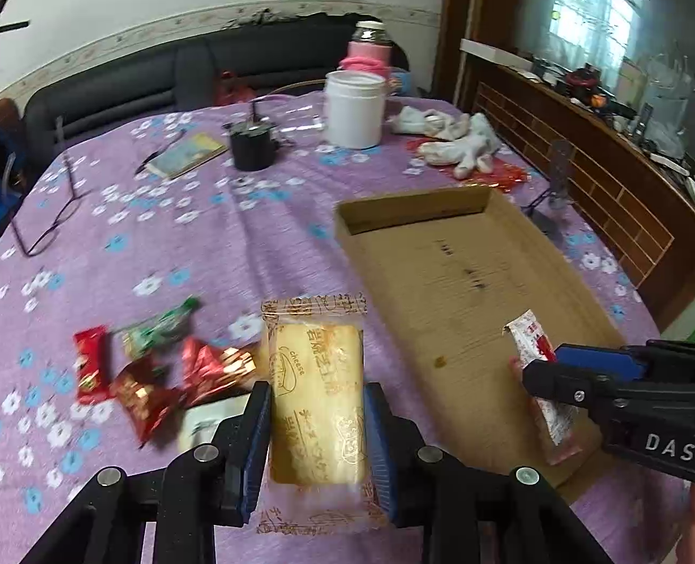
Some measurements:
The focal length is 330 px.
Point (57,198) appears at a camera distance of 0.361 metres.
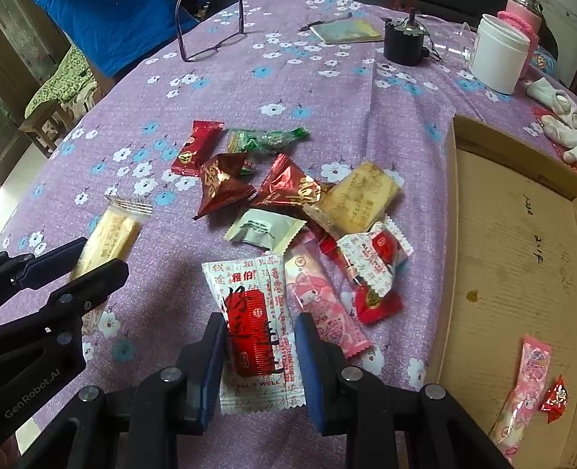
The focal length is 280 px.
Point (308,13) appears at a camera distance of 0.439 metres.
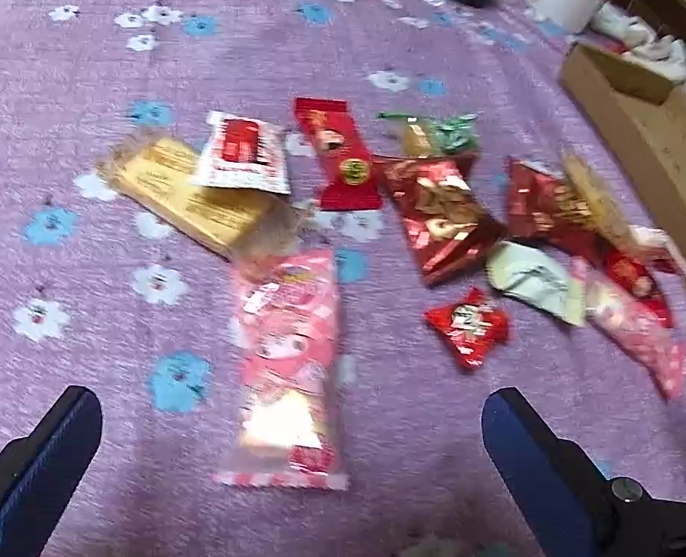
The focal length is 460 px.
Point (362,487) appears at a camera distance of 0.151 metres.
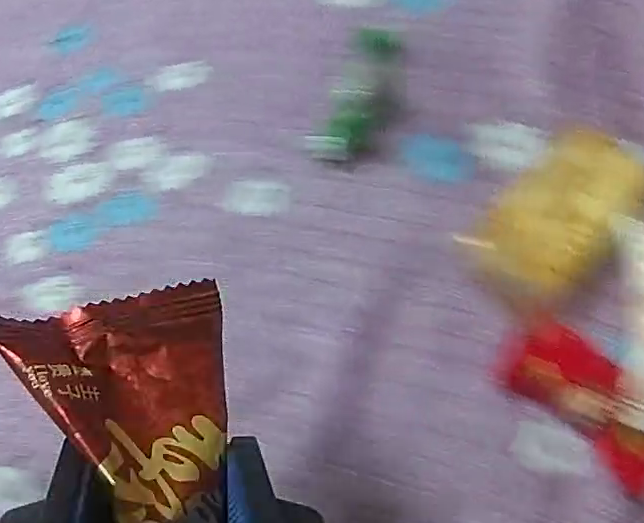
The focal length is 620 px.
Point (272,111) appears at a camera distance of 0.260 metres.
